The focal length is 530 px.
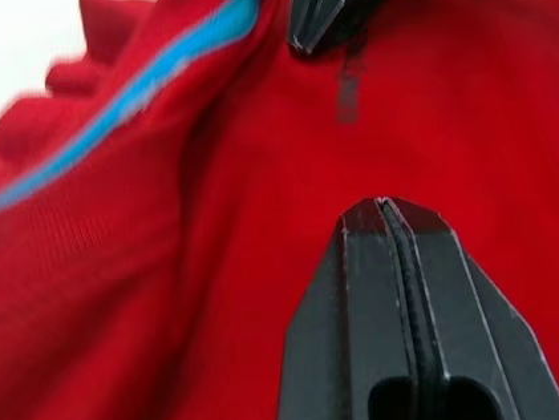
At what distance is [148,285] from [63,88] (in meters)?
0.103

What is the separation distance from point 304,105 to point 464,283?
0.091 meters

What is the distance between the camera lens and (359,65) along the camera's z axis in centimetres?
15.4

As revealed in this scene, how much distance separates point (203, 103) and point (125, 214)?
0.147 ft

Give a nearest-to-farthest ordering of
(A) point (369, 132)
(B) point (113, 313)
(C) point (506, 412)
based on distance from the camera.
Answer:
(C) point (506, 412) < (B) point (113, 313) < (A) point (369, 132)

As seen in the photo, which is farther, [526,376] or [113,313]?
[113,313]

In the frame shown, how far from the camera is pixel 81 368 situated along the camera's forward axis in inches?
3.72

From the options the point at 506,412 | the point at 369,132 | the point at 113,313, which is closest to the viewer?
the point at 506,412

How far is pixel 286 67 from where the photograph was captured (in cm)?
15.7

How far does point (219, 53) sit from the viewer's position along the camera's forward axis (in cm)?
14.6

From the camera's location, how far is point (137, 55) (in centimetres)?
14.5

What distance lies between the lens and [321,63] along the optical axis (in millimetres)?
157

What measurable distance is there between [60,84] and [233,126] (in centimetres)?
7.2

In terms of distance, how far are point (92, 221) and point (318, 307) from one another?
0.058 metres

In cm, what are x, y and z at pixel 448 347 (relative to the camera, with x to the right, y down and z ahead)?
(1.9, 1.6, 5.9)

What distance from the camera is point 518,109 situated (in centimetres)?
13.9

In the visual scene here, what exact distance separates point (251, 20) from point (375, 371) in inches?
4.88

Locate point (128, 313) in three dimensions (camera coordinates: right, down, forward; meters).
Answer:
(-0.027, 0.019, 0.099)

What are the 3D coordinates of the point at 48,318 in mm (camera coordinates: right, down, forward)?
(-40, 19, 95)

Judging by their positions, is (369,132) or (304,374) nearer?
(304,374)

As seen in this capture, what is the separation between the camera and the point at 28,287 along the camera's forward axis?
0.098m

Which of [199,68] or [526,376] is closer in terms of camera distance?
[526,376]

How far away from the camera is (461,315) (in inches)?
2.45
